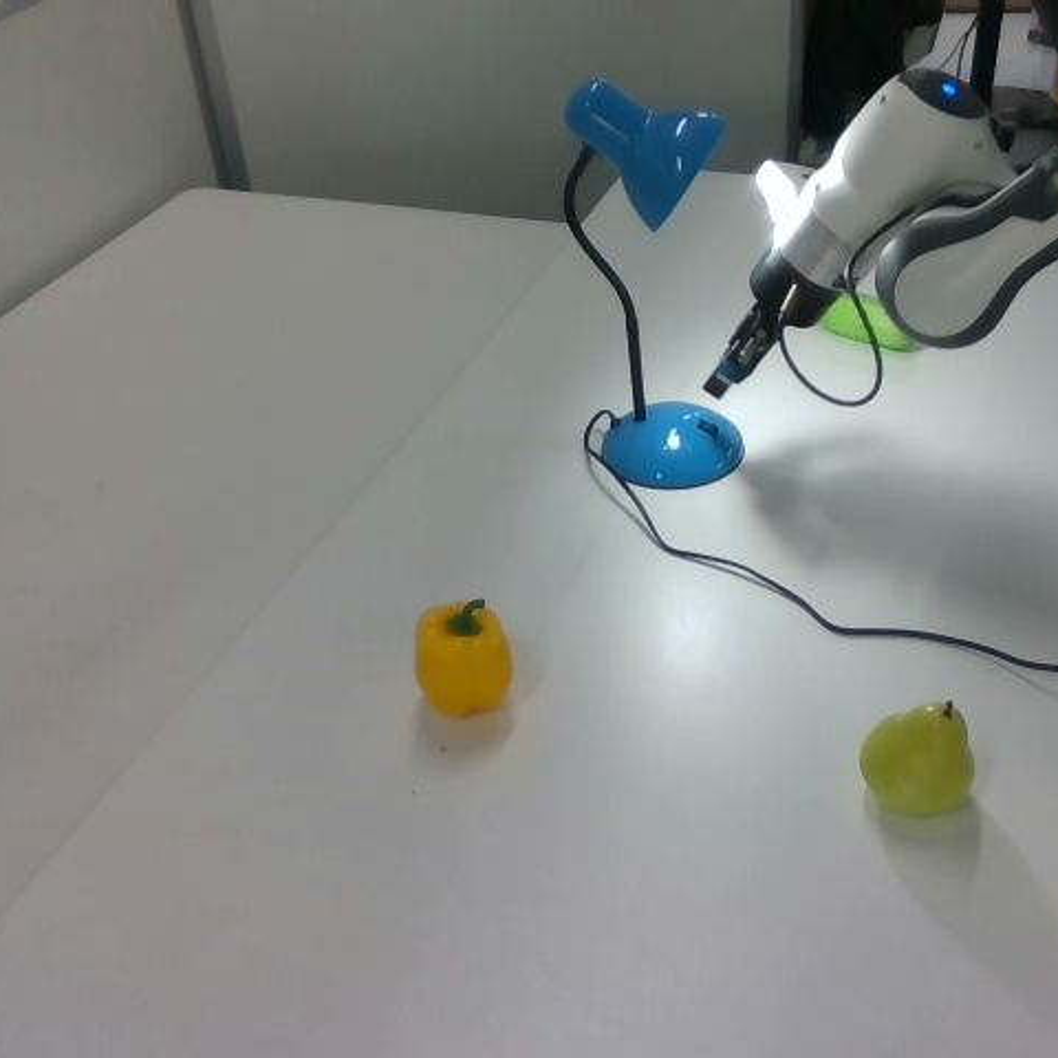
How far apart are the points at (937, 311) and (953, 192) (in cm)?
11.1
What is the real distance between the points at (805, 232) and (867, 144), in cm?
9.1
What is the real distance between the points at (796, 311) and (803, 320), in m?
0.013
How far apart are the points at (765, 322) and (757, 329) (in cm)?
1.1
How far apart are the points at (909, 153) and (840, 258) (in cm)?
10.7
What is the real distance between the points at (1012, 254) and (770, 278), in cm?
24.1
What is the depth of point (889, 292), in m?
1.012
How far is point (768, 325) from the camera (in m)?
1.165
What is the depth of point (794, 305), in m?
1.146
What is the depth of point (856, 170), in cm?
104.9
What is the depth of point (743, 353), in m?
1.171
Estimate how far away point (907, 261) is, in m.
0.990
